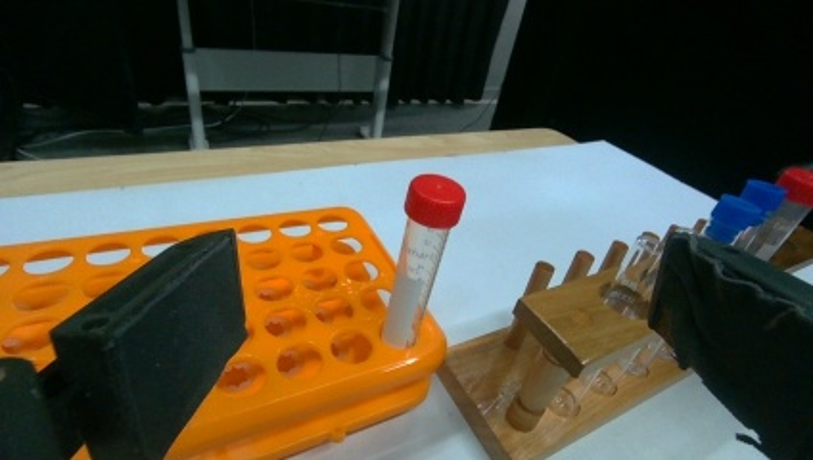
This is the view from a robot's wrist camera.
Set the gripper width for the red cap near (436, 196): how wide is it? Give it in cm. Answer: It measures about 1.9cm.
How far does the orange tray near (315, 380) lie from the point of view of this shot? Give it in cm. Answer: Roughly 16.1cm from the viewpoint.
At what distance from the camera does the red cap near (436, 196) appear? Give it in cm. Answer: I'd estimate 14.3cm.
